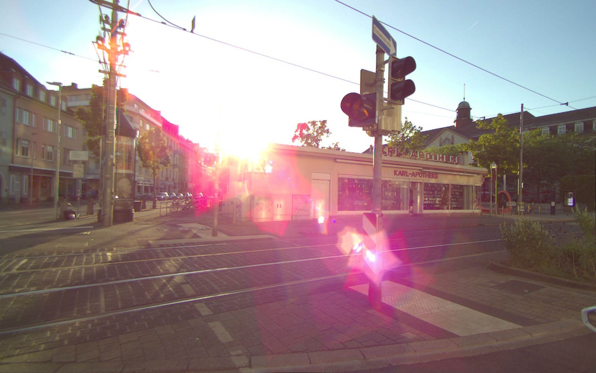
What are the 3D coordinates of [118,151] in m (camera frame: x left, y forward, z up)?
(8.66, 14.57, 1.69)

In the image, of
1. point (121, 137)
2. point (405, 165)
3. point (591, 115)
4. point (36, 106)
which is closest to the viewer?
point (121, 137)

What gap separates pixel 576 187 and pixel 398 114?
56066 millimetres

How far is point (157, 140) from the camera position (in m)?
28.1

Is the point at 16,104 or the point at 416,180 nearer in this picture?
the point at 416,180

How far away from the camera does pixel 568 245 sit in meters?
6.63

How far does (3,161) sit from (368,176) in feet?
119

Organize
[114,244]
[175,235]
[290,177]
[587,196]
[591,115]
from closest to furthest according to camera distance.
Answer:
[114,244], [175,235], [290,177], [587,196], [591,115]

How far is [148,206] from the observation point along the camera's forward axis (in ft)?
89.2

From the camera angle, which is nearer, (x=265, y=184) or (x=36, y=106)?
(x=265, y=184)

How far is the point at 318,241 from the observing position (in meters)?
9.55

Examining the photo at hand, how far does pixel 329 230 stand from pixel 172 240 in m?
5.71

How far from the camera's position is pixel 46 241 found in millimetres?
8294

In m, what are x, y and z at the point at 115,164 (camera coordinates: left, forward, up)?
(8.73, 14.42, 1.11)

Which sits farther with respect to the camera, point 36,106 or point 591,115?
point 591,115

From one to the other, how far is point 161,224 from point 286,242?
6543 mm

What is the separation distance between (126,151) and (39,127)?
30866mm

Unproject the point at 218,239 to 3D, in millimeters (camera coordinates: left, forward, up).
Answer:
(2589, 9694, -1531)

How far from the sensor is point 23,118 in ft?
110

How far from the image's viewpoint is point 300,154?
58.0ft

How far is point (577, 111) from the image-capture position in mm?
77670

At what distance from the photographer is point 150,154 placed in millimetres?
28426

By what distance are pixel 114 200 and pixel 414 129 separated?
96.0 feet
